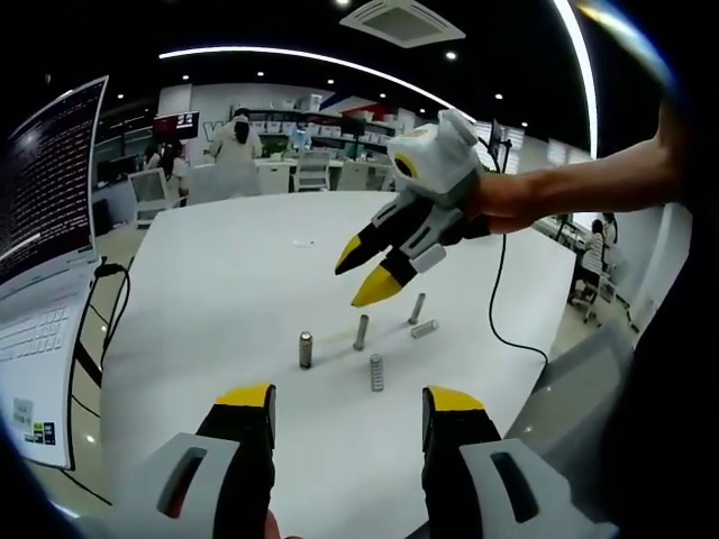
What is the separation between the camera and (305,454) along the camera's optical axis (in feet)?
0.62

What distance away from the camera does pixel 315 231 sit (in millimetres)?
690

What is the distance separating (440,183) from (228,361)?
319 mm

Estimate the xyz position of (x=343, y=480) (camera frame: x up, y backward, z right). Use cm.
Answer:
(-19.5, -17.1, -1.1)

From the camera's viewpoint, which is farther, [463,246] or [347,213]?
[347,213]

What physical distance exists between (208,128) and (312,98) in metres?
2.62

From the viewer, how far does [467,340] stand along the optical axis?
1.201 feet

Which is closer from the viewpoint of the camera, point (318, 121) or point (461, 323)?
point (461, 323)

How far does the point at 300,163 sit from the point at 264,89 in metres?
3.51

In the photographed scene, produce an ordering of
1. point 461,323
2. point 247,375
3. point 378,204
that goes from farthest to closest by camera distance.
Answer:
point 378,204 → point 461,323 → point 247,375

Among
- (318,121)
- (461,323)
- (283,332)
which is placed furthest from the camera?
(318,121)

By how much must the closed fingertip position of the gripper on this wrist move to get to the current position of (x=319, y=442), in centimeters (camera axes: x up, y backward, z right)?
(-11.1, -8.9, -4.0)

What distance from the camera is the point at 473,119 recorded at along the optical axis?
15.566 ft

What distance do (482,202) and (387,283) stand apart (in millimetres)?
122

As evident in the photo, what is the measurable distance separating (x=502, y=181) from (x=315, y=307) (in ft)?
1.09

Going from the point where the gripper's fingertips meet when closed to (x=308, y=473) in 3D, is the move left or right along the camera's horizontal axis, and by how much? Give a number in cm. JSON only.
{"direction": "left", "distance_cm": 4.8}

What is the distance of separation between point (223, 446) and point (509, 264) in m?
0.88

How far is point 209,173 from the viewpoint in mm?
1004

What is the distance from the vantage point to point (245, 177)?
3.836ft

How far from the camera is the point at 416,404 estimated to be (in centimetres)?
25.8

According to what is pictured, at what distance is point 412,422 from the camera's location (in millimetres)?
236

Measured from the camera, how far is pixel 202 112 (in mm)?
3595

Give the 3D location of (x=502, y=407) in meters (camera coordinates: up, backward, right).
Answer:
(-0.178, -0.251, 0.209)

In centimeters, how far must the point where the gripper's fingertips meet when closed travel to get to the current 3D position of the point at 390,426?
16.2

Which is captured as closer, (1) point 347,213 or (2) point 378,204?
(1) point 347,213

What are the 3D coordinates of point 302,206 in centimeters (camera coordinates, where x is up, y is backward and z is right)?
(30.5, -92.4, -21.1)

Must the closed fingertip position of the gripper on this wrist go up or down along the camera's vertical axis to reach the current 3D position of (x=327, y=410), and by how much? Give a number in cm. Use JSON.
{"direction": "down", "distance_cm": 8.9}
